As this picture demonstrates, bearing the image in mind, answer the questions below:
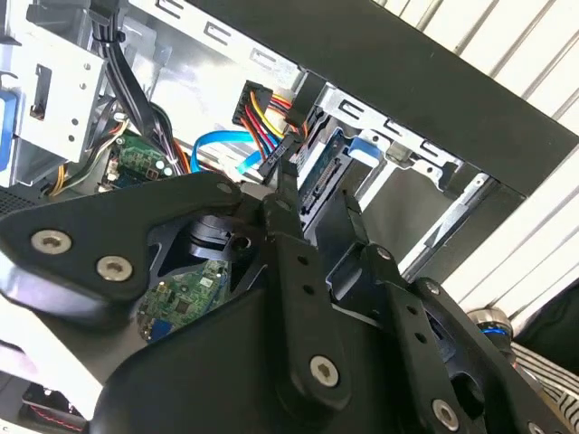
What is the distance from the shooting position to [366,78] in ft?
0.520

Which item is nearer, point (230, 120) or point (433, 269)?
point (433, 269)

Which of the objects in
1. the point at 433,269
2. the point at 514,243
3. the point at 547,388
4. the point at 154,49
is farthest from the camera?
the point at 547,388

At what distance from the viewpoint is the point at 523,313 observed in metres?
0.459

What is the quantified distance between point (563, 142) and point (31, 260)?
211 mm

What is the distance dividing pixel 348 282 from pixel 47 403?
0.348m

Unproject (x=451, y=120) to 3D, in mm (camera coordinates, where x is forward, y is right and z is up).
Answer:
(166, 76, 44)

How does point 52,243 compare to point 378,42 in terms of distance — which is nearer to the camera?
point 52,243

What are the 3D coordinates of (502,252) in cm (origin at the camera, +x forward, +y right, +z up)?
(41.4, 24.9, -4.5)

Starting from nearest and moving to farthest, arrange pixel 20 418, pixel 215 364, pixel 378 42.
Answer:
1. pixel 215 364
2. pixel 378 42
3. pixel 20 418

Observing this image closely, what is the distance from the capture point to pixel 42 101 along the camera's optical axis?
0.180 metres

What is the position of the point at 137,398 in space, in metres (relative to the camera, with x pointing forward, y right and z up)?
(0.054, -0.023, -0.028)

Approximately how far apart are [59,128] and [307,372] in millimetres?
188

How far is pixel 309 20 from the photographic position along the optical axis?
0.148 metres

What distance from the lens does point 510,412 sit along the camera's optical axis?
81mm

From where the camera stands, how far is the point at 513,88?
328 mm

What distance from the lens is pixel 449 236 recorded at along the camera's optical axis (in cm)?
19.8

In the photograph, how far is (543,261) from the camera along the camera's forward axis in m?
0.417

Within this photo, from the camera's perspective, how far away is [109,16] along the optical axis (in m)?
0.152

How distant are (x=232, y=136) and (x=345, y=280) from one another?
0.133m

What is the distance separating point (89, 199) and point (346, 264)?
89mm

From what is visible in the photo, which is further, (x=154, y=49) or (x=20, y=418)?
(x=20, y=418)

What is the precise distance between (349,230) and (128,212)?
0.083 m
